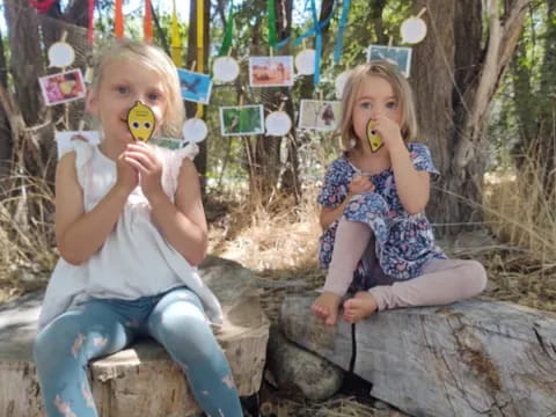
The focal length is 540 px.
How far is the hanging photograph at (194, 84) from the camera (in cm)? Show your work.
Endpoints: (194, 71), (194, 102)
Real size ≈ 16.8 cm
Size in pixels = 102 - 71 = 31 px
Distance = focal length * real size / size in pixels = 540 * 16.8 / 31 = 292.6 cm
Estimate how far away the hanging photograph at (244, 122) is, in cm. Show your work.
Endpoints: (219, 120), (264, 120)
Real size ≈ 26.1 cm
Size in pixels = 264 - 219 = 45 px
Distance = focal length * real size / size in pixels = 540 * 26.1 / 45 = 313.2 cm
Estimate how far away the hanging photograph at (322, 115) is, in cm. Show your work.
Endpoints: (298, 115), (340, 115)
Real size ≈ 23.7 cm
Size in pixels = 340 - 298 = 42 px
Distance = focal length * real size / size in pixels = 540 * 23.7 / 42 = 304.7 cm
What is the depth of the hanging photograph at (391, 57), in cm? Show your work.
Endpoints: (366, 60), (411, 60)
Real size ≈ 23.1 cm
Size in pixels = 411 - 366 = 45 px
Distance = focal length * real size / size in pixels = 540 * 23.1 / 45 = 277.2 cm
